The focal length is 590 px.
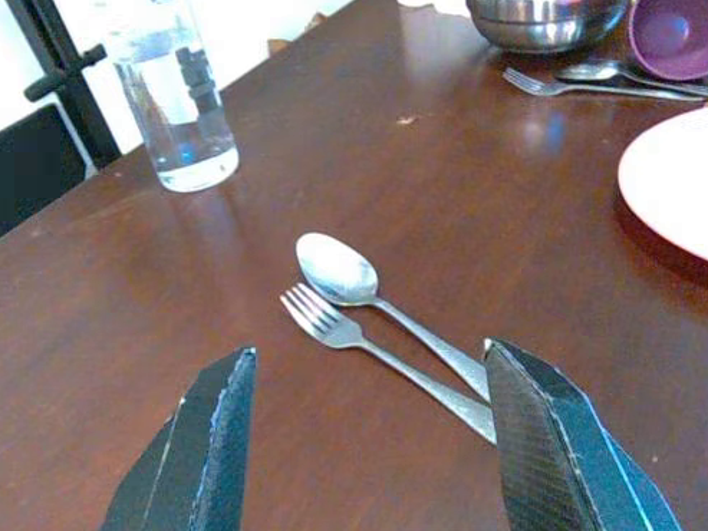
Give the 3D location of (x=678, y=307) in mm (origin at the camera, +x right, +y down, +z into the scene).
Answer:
(170, 23, 318)

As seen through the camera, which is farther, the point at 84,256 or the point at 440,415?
the point at 84,256

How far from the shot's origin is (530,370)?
0.308 ft

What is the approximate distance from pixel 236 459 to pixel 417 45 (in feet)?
2.130

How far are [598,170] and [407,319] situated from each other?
7.60 inches

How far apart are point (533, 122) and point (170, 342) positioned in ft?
1.099

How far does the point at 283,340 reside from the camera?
1.127ft

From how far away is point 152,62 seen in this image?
16.59 inches

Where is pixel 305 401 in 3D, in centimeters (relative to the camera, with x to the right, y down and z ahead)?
(-2.6, 7.1, 30.6)

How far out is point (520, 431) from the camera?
0.304 ft

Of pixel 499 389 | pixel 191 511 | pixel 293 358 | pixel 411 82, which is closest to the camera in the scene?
pixel 191 511

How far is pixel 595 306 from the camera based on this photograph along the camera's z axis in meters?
0.328

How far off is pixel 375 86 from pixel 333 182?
0.177 metres

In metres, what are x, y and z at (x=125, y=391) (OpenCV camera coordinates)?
(-0.133, 0.073, 0.334)

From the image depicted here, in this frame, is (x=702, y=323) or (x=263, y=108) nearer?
(x=702, y=323)

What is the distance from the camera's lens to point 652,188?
15.22 inches

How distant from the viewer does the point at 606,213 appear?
0.387 m

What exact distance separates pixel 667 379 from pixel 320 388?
0.552 ft

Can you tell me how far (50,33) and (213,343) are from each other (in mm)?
947

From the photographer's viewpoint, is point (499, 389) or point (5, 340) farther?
point (5, 340)

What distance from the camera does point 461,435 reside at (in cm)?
27.7

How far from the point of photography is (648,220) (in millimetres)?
358

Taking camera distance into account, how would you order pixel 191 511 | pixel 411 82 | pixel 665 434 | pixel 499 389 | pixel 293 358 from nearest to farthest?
pixel 191 511
pixel 499 389
pixel 665 434
pixel 293 358
pixel 411 82
